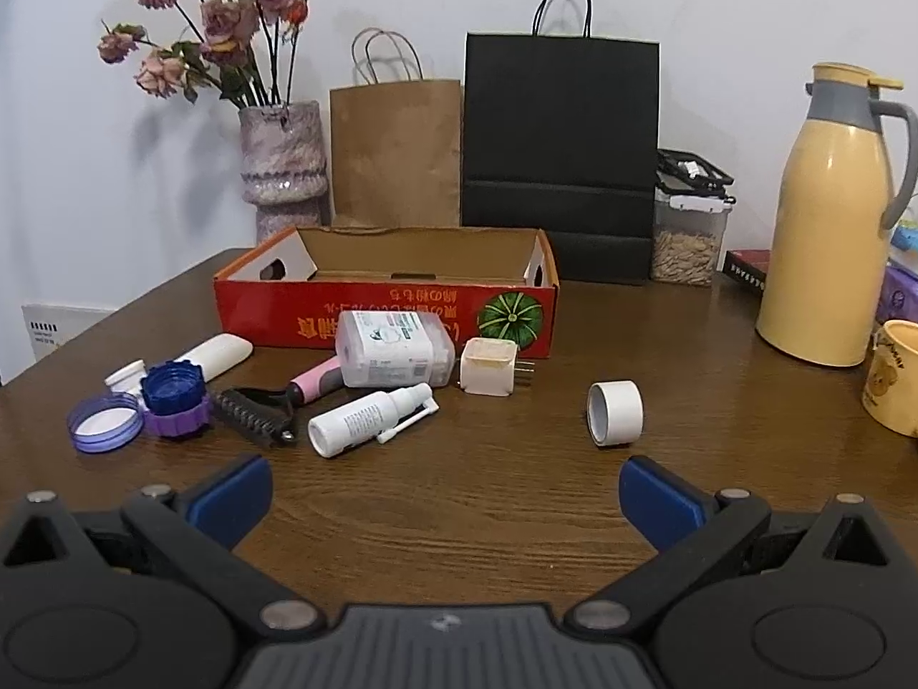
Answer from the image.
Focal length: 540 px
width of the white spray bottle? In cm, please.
About 3.5 cm.
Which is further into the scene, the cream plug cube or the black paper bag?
The black paper bag.
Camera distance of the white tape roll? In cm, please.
About 34.0 cm.
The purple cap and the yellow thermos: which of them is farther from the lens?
The yellow thermos.
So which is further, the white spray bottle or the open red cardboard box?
The open red cardboard box.
